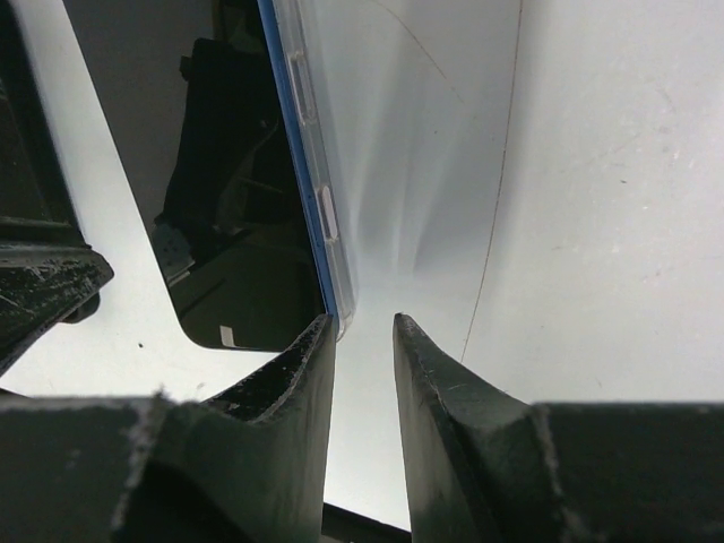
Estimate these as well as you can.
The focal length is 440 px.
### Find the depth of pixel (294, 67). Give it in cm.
I'd estimate 13.6 centimeters.

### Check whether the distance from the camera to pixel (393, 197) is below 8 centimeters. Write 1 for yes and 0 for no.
0

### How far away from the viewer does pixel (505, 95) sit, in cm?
It's 12.9 centimeters away.

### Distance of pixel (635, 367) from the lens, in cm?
It's roughly 14.6 centimeters from the lens.

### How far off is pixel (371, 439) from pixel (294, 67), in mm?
Around 155 millimeters.

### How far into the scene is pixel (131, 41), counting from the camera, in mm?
The depth is 141 millimeters.

